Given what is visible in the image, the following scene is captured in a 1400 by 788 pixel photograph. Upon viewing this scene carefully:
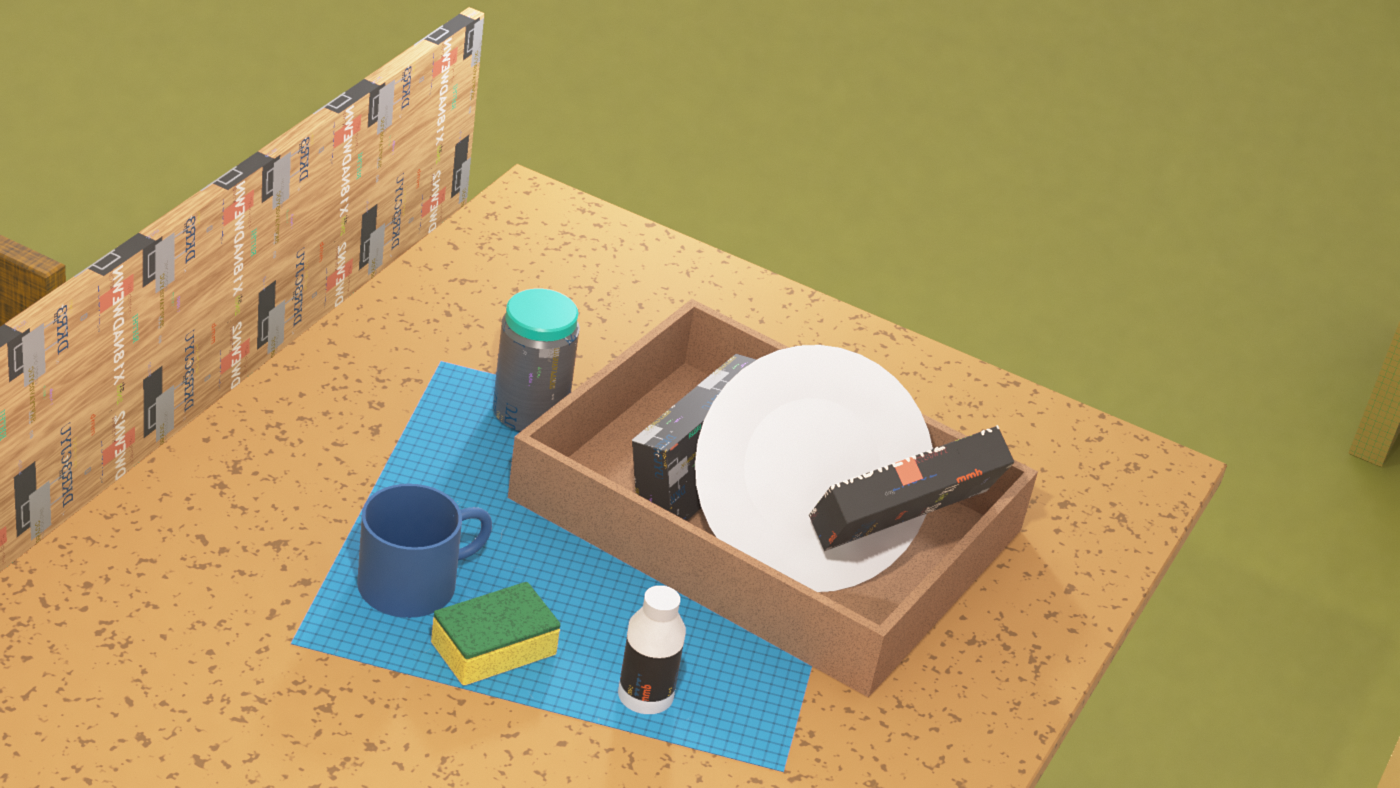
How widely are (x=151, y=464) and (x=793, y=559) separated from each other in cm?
60.5

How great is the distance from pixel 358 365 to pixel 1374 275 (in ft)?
8.602

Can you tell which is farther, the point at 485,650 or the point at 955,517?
the point at 955,517

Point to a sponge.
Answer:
(495, 633)

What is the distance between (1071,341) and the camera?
13.732ft

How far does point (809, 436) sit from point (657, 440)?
0.144m

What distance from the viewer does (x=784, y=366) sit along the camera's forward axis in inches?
88.39

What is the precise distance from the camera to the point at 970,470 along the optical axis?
2.173 m

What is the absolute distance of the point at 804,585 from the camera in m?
2.132

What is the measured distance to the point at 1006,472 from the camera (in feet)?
7.594

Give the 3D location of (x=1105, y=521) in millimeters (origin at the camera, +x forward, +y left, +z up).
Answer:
(2381, -400, -126)

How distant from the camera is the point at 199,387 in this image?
2.439 metres

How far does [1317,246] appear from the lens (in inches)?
178.74

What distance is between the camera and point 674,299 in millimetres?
2577

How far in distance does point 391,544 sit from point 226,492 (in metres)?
0.230

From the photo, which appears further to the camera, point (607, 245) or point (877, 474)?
point (607, 245)

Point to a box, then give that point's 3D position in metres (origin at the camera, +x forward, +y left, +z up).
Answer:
[910,488], at (2.157, -0.188, -0.084)

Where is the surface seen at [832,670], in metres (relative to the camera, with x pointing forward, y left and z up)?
(2.149, -0.118, -0.246)

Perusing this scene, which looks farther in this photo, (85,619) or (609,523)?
(609,523)
